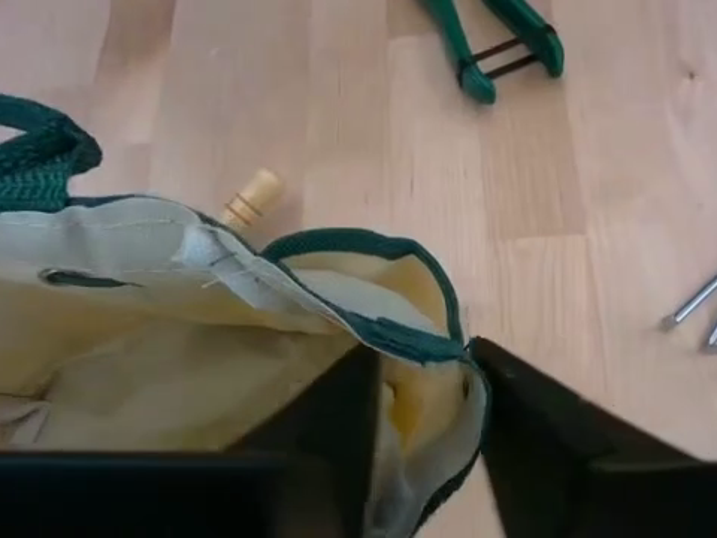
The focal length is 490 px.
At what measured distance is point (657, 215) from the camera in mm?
228

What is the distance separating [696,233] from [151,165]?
0.292 meters

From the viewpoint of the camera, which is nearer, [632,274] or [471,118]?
[632,274]

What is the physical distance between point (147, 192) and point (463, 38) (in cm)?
19.7

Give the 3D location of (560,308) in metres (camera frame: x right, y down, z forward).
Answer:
(0.094, 0.018, 0.221)

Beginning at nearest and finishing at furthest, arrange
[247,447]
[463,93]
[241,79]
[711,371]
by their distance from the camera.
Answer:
[247,447] < [711,371] < [463,93] < [241,79]

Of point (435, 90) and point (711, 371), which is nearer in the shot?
point (711, 371)

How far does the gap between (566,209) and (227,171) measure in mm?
183

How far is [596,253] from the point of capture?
227mm

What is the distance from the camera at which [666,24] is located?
261 mm

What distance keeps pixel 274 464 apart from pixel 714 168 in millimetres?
275

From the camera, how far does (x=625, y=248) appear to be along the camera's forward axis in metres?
0.225

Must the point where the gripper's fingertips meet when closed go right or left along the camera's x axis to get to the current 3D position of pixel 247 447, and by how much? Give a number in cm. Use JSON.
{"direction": "left", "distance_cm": 2.8}

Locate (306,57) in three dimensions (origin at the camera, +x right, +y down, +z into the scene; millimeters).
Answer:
(-31, -128, 294)

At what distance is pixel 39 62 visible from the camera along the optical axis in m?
0.329

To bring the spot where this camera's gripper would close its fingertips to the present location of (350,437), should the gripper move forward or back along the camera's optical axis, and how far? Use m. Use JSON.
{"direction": "back", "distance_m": 0.044}

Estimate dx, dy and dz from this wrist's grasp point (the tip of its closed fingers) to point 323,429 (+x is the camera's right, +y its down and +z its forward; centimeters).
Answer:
(-1.9, 0.1, -4.5)

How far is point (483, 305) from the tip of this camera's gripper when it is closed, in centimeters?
12.7

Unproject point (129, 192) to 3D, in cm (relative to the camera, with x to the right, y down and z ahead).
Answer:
(-13.1, -4.4, 28.2)

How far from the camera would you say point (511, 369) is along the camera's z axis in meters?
0.085

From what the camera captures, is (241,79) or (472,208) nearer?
(472,208)

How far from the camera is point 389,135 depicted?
267 mm

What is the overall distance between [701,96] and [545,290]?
13.6cm

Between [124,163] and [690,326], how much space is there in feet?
1.019

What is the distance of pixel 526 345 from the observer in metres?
0.218

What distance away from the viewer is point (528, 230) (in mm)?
236

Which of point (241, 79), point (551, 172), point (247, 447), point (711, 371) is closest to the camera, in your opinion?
point (247, 447)
